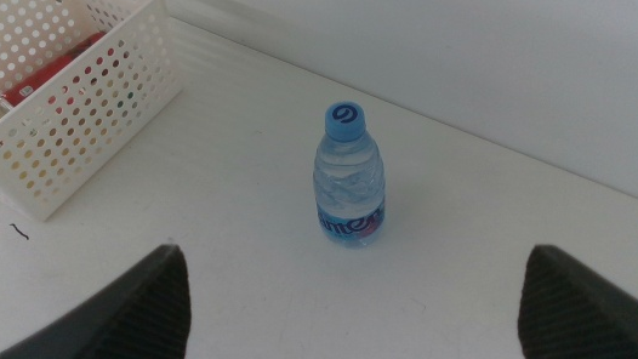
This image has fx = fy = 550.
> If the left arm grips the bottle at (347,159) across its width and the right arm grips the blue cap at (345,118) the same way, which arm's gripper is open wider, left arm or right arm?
left arm
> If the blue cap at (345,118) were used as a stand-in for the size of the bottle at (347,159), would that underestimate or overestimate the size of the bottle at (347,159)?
underestimate
